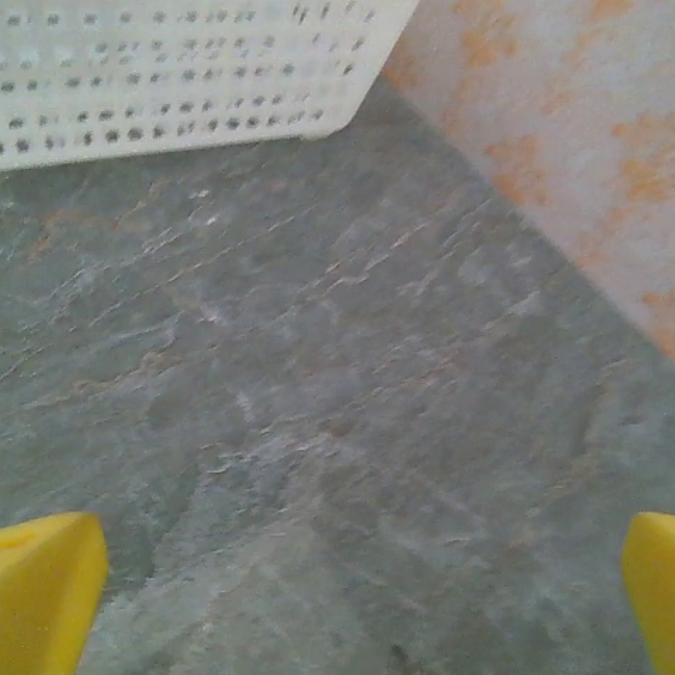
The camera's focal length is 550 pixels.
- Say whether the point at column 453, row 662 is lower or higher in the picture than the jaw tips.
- Lower.
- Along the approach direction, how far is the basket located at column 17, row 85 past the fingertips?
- 12.0 centimetres.
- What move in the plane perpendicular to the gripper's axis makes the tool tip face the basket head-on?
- Left 10.9 centimetres / up 6.8 centimetres.
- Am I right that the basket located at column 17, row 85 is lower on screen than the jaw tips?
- No.
